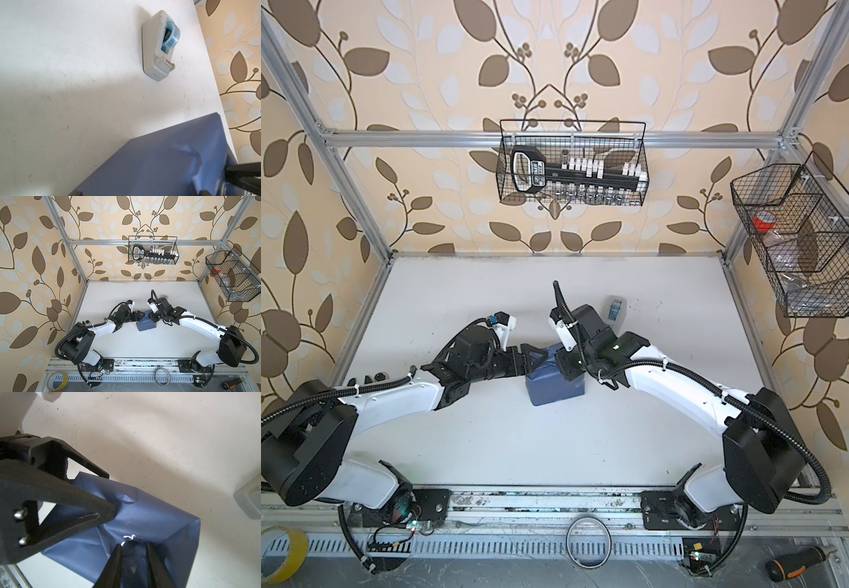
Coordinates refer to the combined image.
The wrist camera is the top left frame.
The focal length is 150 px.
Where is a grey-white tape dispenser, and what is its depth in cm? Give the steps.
Position in the image: (158, 47)
Edge pixels: (142, 45), (175, 45)
Size in the image = 175 - 142 = 33 px
Physical size: about 6.4 cm
Depth = focal length * physical size / size in the image = 150 * 6.4 / 33 = 29.1 cm
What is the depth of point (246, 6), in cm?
55.2
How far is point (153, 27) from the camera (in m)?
0.288
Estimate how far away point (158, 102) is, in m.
0.297
